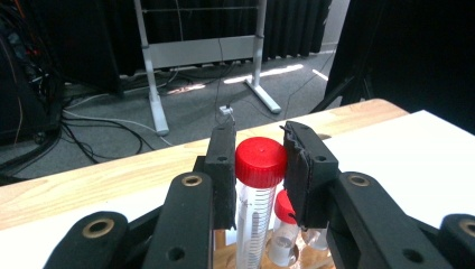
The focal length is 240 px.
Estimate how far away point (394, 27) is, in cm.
116.9
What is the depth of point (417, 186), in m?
0.334
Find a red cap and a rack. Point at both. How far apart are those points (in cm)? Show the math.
Red cap: pixel (261, 154), depth ≈ 9.1 cm
Rack: pixel (164, 55), depth ≈ 150.6 cm
Difference across the image ≈ 68.2 cm
Depth difference = 150.6 - 9.1 = 141.5 cm
Distance = sqrt(difference across the image^2 + depth difference^2) = sqrt(68.2^2 + 141.5^2) = 157.1 cm
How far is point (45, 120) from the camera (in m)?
1.222
